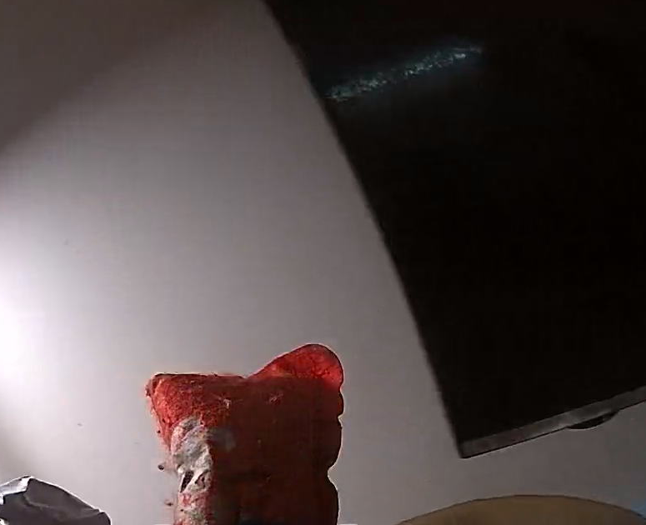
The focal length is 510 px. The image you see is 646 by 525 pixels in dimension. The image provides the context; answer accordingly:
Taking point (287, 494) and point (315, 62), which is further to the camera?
point (315, 62)

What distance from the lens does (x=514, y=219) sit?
189 millimetres

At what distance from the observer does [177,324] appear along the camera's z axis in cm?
33.2

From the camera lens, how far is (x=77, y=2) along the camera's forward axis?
11.63 inches

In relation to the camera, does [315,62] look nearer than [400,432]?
Yes

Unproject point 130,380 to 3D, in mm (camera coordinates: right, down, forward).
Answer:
(-139, 82, 344)

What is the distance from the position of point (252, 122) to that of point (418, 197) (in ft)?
0.475

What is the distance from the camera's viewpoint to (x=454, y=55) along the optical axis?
0.600 ft

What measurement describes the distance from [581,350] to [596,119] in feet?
0.305

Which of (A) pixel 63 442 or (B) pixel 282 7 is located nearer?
(B) pixel 282 7

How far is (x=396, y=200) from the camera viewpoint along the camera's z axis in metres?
0.196

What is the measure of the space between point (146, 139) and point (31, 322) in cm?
16.7

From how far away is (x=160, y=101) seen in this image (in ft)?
0.995

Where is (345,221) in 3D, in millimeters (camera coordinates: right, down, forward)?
(14, -25, 308)

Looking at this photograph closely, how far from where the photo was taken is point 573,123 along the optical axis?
0.180 metres

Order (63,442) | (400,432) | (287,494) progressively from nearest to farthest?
(287,494) → (400,432) → (63,442)

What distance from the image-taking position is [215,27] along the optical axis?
11.48 inches

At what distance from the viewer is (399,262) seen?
0.654ft

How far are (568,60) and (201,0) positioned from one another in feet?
0.711

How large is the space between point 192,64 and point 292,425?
0.259 m

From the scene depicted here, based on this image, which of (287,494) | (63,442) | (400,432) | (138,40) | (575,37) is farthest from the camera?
(63,442)

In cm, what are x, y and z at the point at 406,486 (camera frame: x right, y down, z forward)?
(6.3, 15.5, 33.6)
